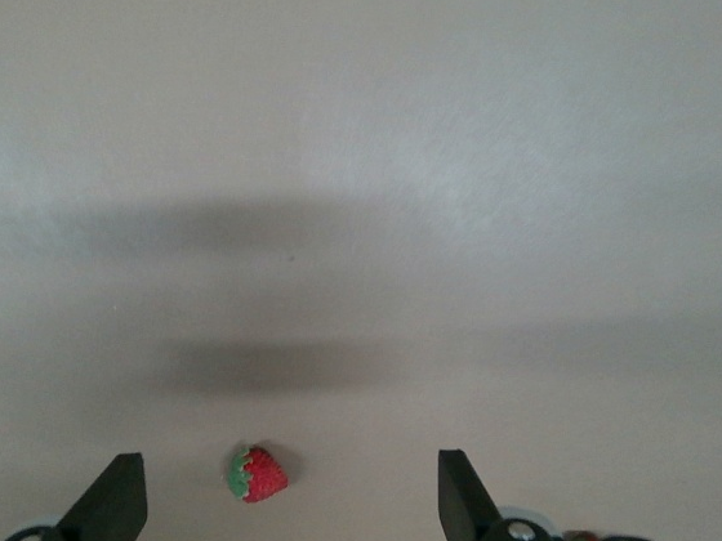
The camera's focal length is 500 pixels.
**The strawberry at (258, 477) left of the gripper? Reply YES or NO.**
YES.

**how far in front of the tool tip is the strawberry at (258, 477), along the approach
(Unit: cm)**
Around 13.8cm.

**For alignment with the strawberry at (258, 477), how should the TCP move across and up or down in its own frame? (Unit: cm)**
Left: 3.0cm, down: 8.1cm.

